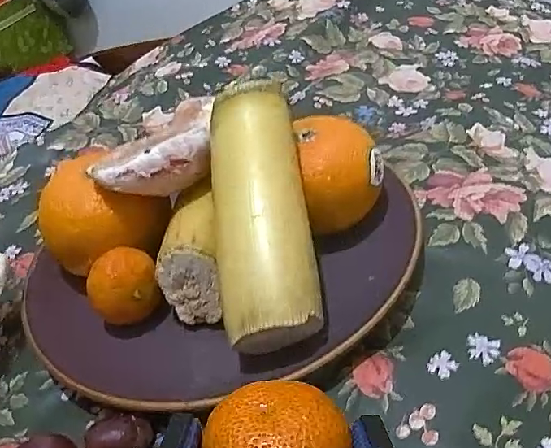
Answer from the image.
Q: Depth to point 186,106, please. Measure in m. Return JSON.
A: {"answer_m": 0.274}
Q: I'd like to know which is nearer the camera: point 250,446 or point 105,94. Return JSON.
A: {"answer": "point 250,446"}
Q: ok so point 90,74 and point 457,180, which one is further away from the camera in this shot
Return JSON.
A: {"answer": "point 90,74"}
Q: Tell me whether point 481,42 is closer to the camera than point 264,156. Return JSON.
A: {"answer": false}
